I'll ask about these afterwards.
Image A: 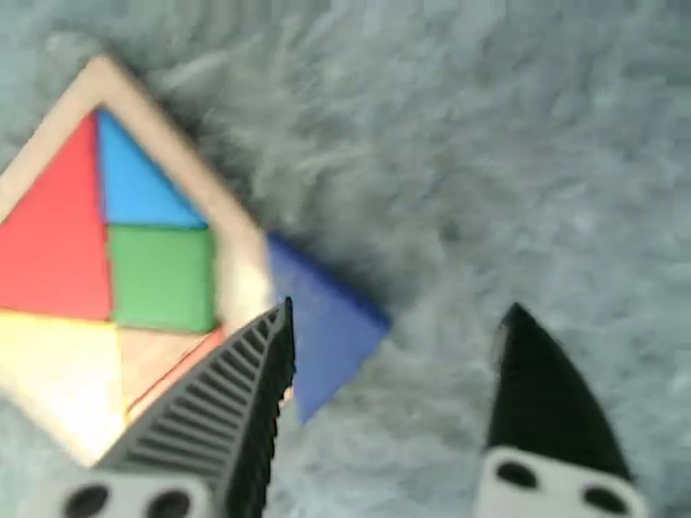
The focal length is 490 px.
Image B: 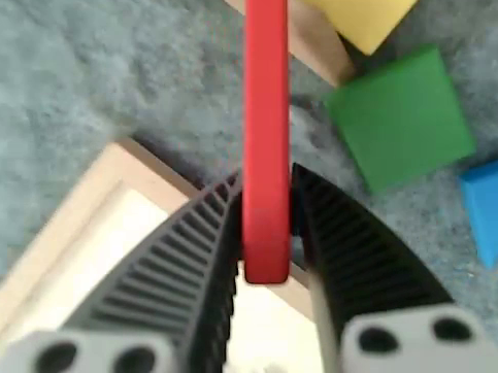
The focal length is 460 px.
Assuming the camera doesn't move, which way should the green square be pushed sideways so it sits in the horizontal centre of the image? left
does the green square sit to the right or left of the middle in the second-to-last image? left
